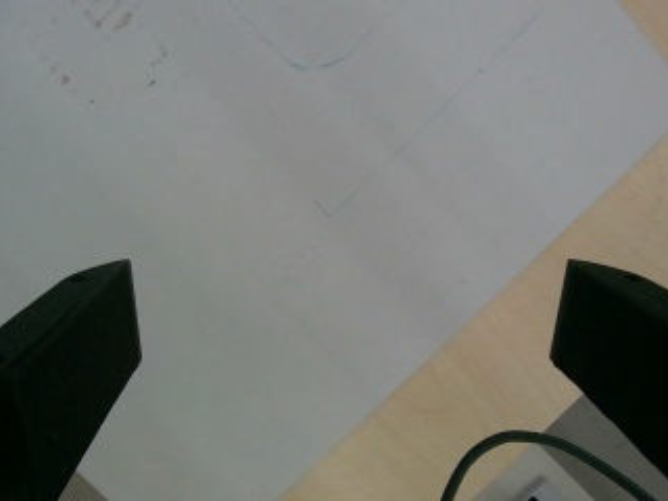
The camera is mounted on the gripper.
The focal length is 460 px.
[request] Relative to the camera, is the spot at (591, 140) farther off than the spot at (76, 67)?
[reply] Yes.
[request] Can you tell if the spot at (138, 109) is closer to the camera than the spot at (641, 76)?
[reply] Yes.
[request] i need the depth for the spot at (257, 247)
[reply] 0.329 m.
[request] What is the distance between the spot at (76, 67) and the spot at (648, 406), measured point to point?
[reply] 0.363 m.
[request] I'd like the distance from the camera to the spot at (648, 406).
[reply] 0.080 m.
